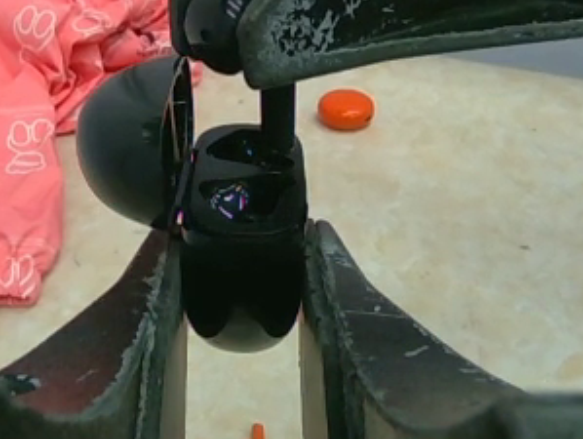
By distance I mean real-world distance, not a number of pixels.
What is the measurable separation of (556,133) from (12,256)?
17.66 inches

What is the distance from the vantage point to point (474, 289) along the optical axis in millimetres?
500

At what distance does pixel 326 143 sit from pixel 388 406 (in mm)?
579

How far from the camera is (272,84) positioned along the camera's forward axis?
123 millimetres

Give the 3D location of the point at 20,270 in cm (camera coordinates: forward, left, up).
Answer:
(47.9, 17.3, -3.2)

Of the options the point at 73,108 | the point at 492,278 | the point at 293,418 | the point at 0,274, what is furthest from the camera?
the point at 73,108

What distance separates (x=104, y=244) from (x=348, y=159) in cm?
20.9

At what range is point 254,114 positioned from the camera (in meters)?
0.684

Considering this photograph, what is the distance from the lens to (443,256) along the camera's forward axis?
52.5 centimetres

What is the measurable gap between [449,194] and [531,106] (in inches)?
6.59

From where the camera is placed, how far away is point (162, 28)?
721 millimetres

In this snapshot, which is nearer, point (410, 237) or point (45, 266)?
point (45, 266)

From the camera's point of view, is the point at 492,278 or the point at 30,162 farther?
the point at 30,162

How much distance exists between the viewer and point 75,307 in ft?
1.580

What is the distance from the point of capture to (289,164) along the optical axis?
0.439 feet

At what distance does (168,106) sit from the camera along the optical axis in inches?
4.74

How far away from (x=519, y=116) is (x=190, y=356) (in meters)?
0.386

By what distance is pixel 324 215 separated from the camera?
560mm

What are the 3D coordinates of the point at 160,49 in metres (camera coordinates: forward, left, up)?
(0.694, 0.122, 0.158)

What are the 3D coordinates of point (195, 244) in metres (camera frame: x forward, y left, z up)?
(0.122, 0.015, -0.004)

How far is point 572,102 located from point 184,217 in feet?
2.123

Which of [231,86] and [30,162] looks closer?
[30,162]

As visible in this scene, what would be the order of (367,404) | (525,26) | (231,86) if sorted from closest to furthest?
(367,404) → (525,26) → (231,86)
